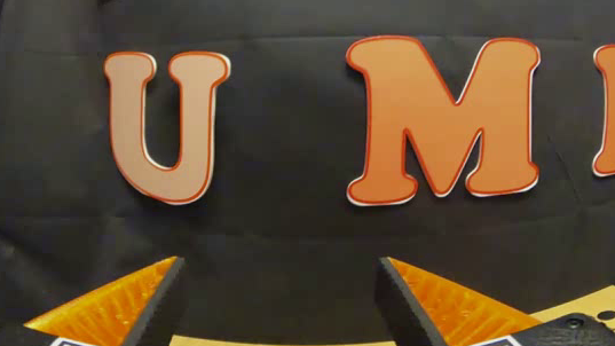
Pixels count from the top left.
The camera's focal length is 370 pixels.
Give me the range from the camera to point (440, 212). I need it in centimetres.
Answer:
59.0 cm.
Point (528, 26): less than 74 cm from camera? Answer yes or no.
Answer:
Yes.
the depth at point (4, 249)? I need it in centimetres.
Answer:
55.0 cm.
Give me the range from the camera to point (292, 109). I need it in centimetres.
Answer:
56.0 cm.
How much is the distance from point (440, 212) to point (577, 164)? I need it in centimetres.
Answer:
30.4 cm.
What's the z-distance of point (514, 262) from the camera? I need it in centimetres.
Answer:
62.8 cm.
Using depth, how far is point (514, 262) from point (528, 26)? I need it in centimetres.
Answer:
50.2 cm.
I'd like the distance from the camera to point (577, 164). I need it in centimetres.
Answer:
56.7 cm.
